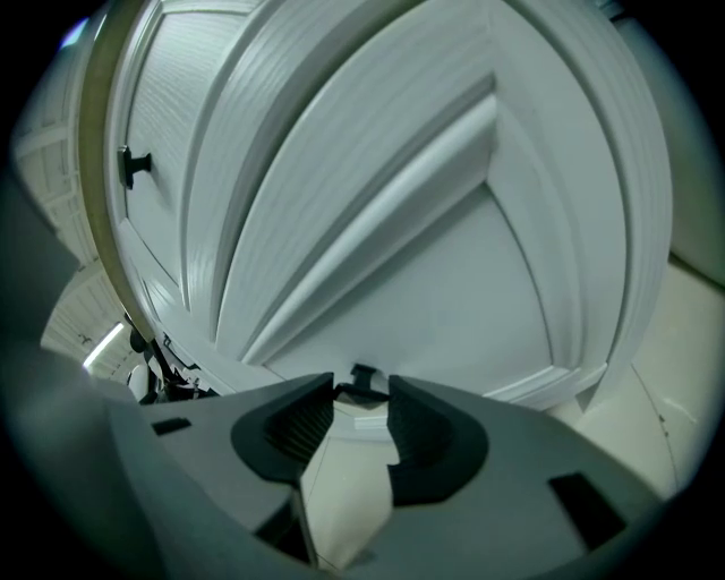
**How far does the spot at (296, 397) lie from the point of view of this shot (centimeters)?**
It's roughly 6.6 cm from the lens.

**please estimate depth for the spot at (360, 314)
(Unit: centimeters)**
The depth is 7.7 cm.

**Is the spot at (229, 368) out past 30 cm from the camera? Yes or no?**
no

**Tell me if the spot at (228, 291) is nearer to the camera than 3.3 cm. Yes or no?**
no

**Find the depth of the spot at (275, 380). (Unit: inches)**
About 5.9 in from the camera.

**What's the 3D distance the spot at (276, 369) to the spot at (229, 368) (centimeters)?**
I get 11.7 cm.

